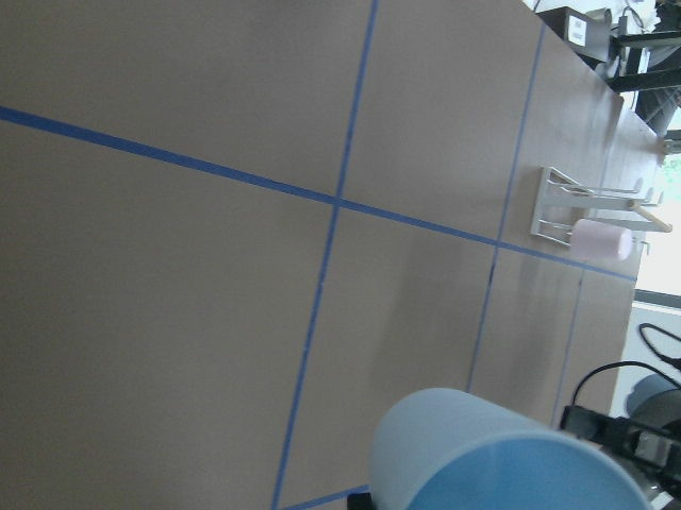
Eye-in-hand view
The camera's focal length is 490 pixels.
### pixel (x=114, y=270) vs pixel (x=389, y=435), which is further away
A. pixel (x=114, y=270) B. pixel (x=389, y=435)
A. pixel (x=114, y=270)

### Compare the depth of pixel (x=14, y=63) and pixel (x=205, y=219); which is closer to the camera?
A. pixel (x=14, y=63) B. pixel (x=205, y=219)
A. pixel (x=14, y=63)

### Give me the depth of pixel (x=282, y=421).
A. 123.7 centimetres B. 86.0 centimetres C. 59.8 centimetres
C. 59.8 centimetres

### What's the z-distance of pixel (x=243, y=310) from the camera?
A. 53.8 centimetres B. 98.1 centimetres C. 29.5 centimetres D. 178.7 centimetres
A. 53.8 centimetres

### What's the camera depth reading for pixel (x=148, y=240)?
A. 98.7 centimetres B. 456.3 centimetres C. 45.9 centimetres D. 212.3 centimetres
C. 45.9 centimetres

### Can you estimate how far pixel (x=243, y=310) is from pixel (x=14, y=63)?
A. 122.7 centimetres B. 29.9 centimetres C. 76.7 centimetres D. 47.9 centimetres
B. 29.9 centimetres

